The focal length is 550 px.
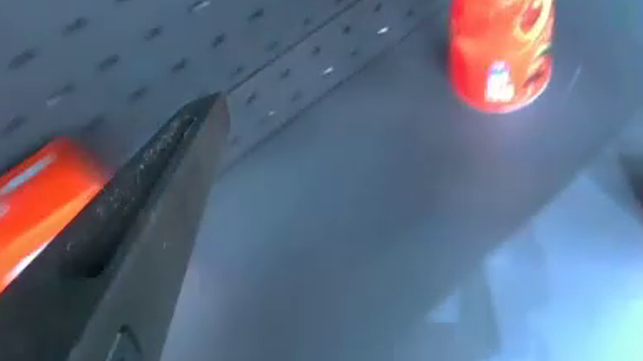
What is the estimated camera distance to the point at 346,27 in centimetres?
34.3

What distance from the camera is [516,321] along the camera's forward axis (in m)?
0.27

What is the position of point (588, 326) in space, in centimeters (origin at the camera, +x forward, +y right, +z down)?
(26.1, 13.4, 7.4)

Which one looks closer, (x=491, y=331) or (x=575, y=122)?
(x=491, y=331)

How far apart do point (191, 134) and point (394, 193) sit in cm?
22.3

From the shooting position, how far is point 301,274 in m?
0.31

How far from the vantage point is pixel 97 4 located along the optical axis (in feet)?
0.80

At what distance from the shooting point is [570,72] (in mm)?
332

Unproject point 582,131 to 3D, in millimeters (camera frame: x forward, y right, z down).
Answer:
(312, 159, -30)

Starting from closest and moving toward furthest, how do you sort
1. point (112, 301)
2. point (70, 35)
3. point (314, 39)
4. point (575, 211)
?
point (112, 301)
point (70, 35)
point (575, 211)
point (314, 39)

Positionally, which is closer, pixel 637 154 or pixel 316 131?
pixel 637 154

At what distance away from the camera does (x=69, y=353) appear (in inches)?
2.84

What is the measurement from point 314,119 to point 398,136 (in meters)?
0.06

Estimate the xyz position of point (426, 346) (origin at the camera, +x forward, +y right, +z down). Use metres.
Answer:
(0.277, 0.054, 0.085)

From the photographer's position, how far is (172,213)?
0.10m

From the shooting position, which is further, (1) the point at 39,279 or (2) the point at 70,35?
(2) the point at 70,35

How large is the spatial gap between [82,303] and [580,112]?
0.31 m

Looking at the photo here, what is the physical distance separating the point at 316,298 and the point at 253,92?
0.12m

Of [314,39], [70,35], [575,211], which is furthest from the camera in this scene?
[314,39]

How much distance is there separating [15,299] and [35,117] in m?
0.21

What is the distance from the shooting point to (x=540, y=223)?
0.957ft

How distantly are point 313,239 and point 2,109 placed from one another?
0.535ft

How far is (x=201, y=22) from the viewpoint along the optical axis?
28.0 centimetres
